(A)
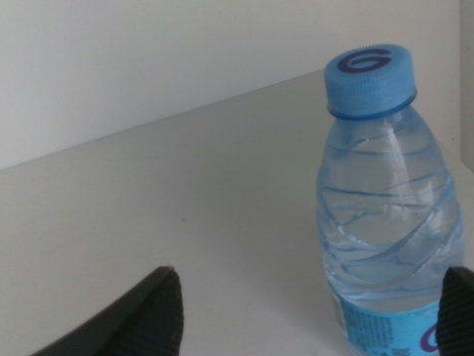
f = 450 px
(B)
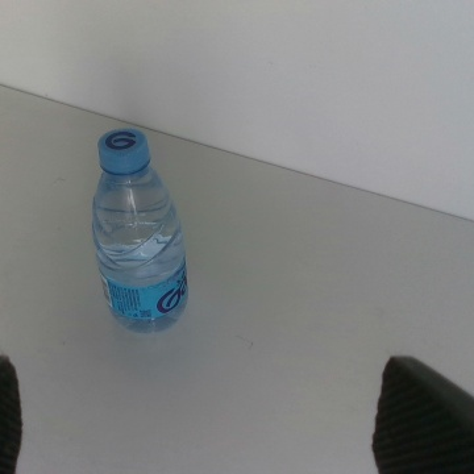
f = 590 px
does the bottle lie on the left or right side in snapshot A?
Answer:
right
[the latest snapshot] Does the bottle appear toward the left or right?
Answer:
left
